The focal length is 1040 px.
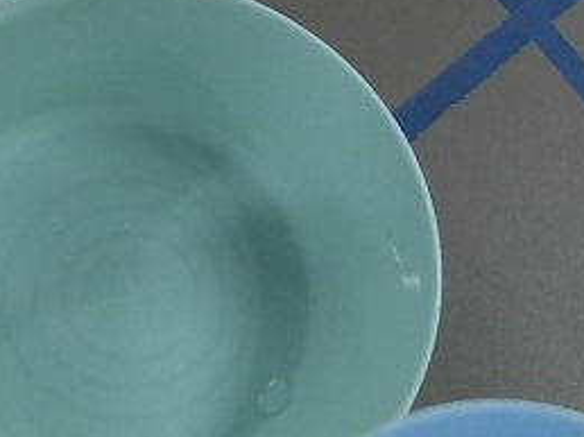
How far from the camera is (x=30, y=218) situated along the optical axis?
0.247m

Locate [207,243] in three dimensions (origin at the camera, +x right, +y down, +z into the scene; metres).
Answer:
(-0.020, 0.006, 0.257)

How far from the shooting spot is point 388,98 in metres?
0.287

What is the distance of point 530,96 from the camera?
301 millimetres

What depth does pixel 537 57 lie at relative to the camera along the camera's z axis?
0.306 m

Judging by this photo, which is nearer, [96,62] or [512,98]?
[96,62]

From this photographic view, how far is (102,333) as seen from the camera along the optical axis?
0.800 feet

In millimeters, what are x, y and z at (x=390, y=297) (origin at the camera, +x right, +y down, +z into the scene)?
(22, 18, 234)

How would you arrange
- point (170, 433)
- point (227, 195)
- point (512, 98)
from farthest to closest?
point (512, 98) > point (227, 195) > point (170, 433)

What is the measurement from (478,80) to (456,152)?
0.082 feet

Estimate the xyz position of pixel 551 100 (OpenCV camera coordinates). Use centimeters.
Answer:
(7.7, -3.5, 30.3)

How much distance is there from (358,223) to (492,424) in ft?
0.298

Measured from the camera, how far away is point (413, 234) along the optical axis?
0.760 ft

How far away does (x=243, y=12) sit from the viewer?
0.233 metres

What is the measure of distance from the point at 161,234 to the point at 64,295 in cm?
2.7

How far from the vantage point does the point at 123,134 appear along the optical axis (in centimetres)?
25.7

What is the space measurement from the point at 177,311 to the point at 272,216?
0.033 meters

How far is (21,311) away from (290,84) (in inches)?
3.10

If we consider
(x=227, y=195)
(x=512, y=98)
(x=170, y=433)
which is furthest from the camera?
(x=512, y=98)

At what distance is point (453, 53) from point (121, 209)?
0.353 feet

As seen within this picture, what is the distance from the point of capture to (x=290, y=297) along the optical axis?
256 mm

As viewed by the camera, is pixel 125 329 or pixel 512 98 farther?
pixel 512 98
